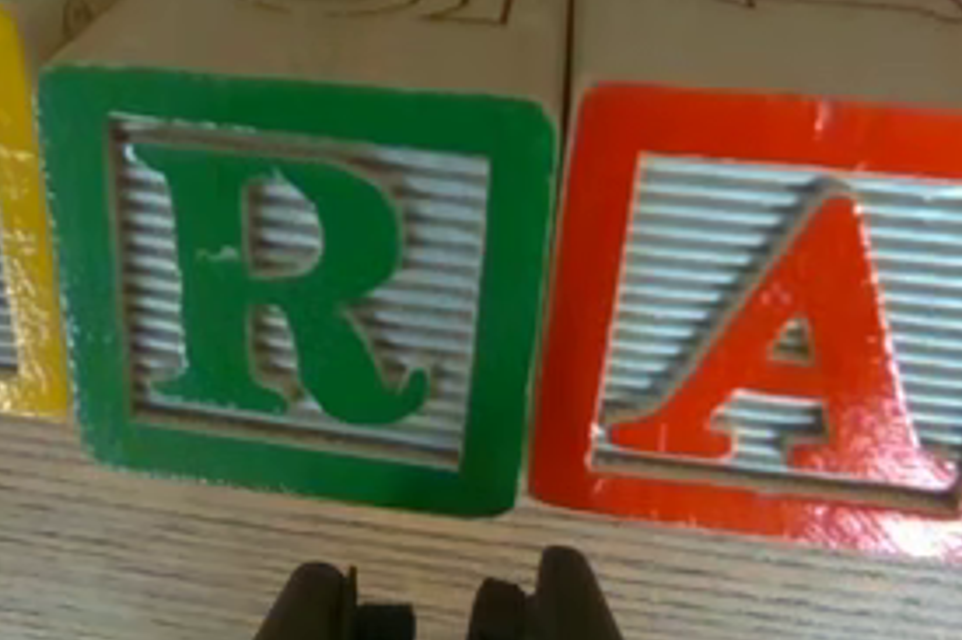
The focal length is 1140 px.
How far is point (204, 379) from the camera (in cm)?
7.2
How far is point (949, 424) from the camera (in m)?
0.07
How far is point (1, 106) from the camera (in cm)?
6.7
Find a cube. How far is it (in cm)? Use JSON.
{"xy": [299, 113], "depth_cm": 6.2}
